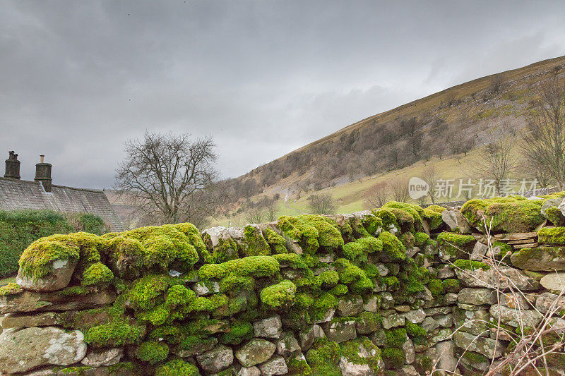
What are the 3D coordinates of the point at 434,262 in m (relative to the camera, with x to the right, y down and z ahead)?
(2.60, 1.28, 4.84)

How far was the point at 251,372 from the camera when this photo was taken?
310 cm

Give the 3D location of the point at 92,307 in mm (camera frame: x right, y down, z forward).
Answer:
(-1886, 1183, 2809)

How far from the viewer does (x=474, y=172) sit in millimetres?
27953

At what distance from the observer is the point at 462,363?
450 cm

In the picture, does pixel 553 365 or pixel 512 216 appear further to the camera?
pixel 512 216

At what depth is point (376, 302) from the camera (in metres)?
4.19

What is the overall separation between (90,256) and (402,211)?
4559mm

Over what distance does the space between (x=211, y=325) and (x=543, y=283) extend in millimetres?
4592

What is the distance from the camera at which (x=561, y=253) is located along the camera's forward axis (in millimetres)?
3998

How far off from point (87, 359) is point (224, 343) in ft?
4.20

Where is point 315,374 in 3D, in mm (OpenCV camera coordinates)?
(398, 2259, 3434)

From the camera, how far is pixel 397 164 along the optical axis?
61062 mm

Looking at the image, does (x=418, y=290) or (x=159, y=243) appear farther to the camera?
(x=418, y=290)

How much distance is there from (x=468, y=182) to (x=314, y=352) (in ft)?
114

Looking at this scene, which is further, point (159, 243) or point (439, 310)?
point (439, 310)

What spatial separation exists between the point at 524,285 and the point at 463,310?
95 centimetres

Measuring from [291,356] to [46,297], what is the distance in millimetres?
2615

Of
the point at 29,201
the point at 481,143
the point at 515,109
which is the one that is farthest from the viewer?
the point at 515,109

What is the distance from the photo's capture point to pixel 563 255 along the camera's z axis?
398cm

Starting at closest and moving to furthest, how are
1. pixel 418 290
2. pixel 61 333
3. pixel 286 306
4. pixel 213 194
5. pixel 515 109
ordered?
pixel 61 333, pixel 286 306, pixel 418 290, pixel 213 194, pixel 515 109

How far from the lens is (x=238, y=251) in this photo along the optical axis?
12.0ft

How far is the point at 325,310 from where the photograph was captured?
3732mm
